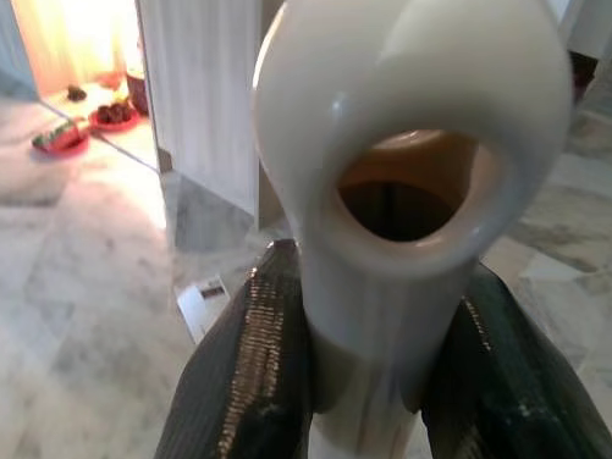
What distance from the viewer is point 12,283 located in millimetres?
1099

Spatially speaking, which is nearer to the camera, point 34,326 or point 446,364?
point 446,364

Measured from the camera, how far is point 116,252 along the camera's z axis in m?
1.194

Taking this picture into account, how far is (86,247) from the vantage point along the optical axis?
1199 mm

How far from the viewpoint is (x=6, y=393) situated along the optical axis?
913mm

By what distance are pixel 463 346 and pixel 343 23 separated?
4.4cm

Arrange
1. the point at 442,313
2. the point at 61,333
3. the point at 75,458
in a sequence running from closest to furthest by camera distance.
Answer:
the point at 442,313 → the point at 75,458 → the point at 61,333

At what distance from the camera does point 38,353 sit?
974 millimetres

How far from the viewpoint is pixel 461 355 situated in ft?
0.217

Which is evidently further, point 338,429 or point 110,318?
point 110,318

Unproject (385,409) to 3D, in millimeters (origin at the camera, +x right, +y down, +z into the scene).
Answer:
(13, 29, 79)

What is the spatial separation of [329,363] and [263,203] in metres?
1.172

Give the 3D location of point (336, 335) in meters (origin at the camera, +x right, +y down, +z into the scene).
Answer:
(0.004, 0.014, 0.065)

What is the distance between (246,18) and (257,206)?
0.442 m

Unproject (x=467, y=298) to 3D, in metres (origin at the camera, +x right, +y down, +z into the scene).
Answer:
(0.023, 0.010, 0.069)

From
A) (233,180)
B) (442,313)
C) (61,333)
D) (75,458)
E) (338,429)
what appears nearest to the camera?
(442,313)

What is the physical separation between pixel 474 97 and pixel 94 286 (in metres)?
1.167

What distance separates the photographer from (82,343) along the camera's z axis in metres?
0.995

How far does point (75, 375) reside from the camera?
3.094ft

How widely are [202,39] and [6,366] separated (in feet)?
2.483

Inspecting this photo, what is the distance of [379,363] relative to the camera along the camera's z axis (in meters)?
0.067

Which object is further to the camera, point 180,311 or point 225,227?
point 225,227

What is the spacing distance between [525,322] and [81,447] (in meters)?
0.955
